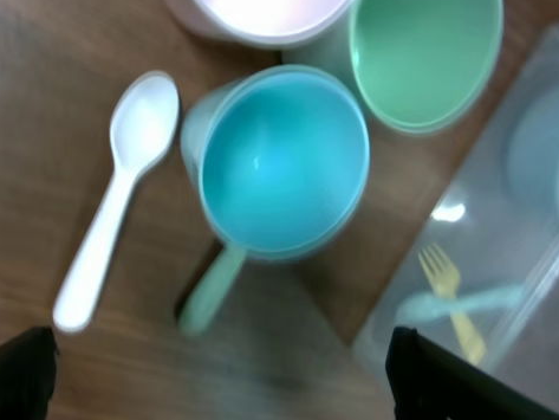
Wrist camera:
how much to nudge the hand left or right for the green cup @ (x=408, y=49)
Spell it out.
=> Four inches to the right.
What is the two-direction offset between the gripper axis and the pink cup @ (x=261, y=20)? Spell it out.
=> One inch to the right, three inches up.
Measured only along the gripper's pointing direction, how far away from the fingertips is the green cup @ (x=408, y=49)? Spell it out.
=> Six inches.
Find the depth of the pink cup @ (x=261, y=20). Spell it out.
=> Six inches.
